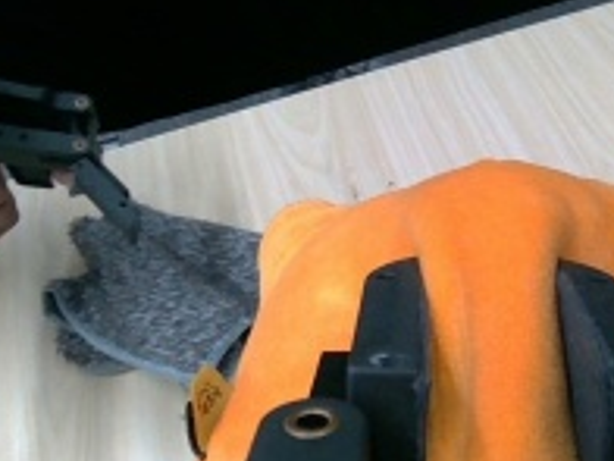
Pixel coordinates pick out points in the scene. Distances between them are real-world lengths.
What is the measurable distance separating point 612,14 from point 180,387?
0.414 meters

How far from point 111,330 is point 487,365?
31.6 cm

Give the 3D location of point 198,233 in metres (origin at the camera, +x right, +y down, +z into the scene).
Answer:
(-0.063, 0.002, 0.427)

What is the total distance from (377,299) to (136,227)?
0.253m

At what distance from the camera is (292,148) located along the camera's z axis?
1.599ft

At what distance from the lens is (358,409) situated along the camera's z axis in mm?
73

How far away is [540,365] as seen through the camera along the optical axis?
0.289 feet

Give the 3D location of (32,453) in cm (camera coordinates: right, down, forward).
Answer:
(-14.3, 11.9, 38.4)

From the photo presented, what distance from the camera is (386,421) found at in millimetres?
76

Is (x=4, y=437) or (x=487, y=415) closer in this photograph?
(x=487, y=415)

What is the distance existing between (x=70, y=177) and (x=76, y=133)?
0.069 feet

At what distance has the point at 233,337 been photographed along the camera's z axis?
0.332 metres

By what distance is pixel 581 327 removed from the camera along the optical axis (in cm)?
8.5

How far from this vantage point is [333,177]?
0.462 meters

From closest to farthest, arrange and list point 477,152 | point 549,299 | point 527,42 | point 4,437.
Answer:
point 549,299 < point 4,437 < point 477,152 < point 527,42

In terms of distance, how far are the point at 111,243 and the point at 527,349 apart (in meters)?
0.346

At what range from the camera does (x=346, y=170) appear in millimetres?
462

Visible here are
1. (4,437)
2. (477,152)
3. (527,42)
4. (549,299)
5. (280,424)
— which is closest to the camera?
(280,424)

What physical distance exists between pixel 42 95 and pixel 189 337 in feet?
0.434

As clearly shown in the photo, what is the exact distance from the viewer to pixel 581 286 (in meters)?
0.092

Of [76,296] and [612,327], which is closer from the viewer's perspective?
[612,327]

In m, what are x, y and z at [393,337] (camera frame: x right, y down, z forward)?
(0.011, 0.013, 0.083)

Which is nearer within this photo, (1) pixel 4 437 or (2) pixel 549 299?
(2) pixel 549 299
